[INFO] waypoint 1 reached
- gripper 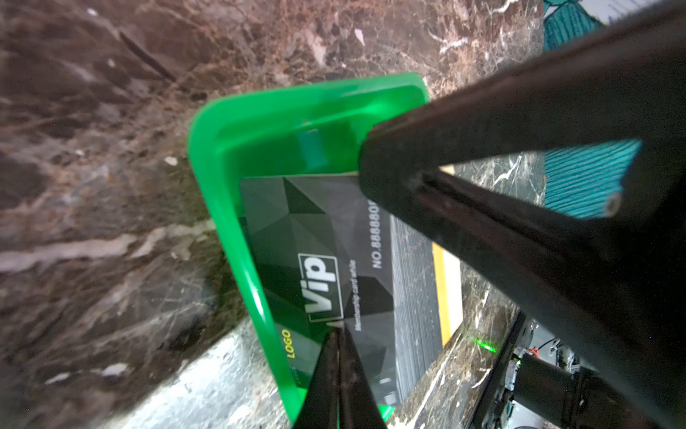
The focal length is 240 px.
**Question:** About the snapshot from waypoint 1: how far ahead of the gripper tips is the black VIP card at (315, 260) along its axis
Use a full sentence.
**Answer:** The along-axis distance from the fingertips to the black VIP card at (315, 260) works out to 0.6 cm.

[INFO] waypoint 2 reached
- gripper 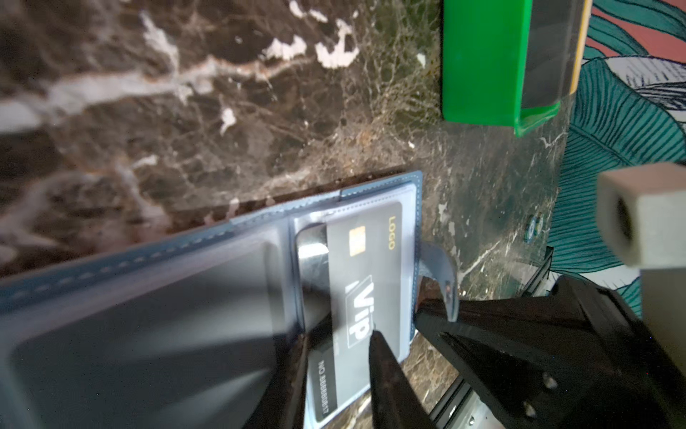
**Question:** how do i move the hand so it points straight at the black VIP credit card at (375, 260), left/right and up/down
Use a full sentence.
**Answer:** In the wrist camera view, aligning the jaws with the black VIP credit card at (375, 260) takes a move of 1.9 cm right and 1.9 cm up.

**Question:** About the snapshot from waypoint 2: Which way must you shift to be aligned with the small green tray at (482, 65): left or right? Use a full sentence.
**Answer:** Aligning the TCP with the small green tray at (482, 65) requires a shift to the right.

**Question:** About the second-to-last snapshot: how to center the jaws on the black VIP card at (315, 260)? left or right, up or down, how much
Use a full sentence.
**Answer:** The lateral and vertical move bringing the gripper in line with the black VIP card at (315, 260) is 0.6 cm left and 3.5 cm up.

